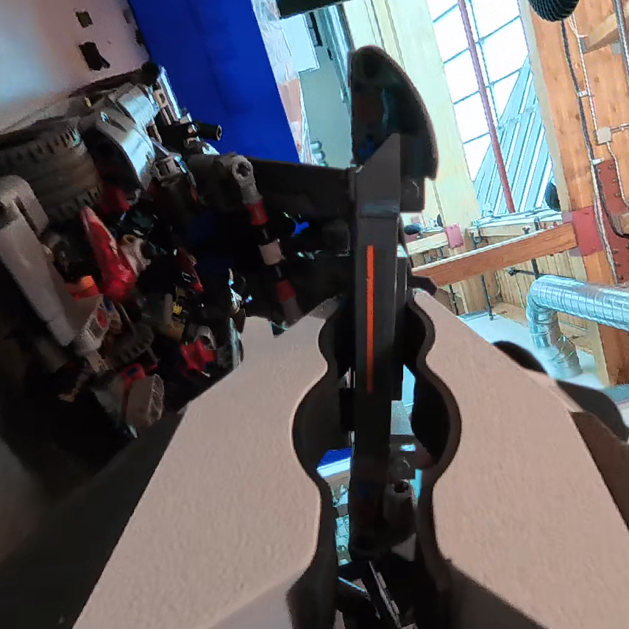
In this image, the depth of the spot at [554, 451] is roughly 82 millimeters.
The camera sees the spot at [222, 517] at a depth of 77 millimeters.
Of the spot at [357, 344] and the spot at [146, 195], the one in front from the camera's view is the spot at [357, 344].
